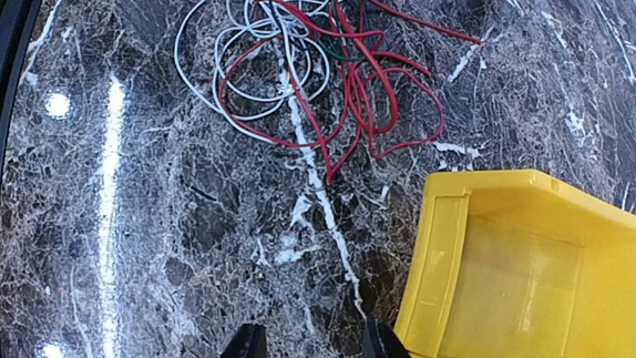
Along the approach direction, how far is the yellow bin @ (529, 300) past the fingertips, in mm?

101 mm.

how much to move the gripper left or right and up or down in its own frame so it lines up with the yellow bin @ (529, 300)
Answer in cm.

Right by 15.8 cm; down by 11.5 cm.

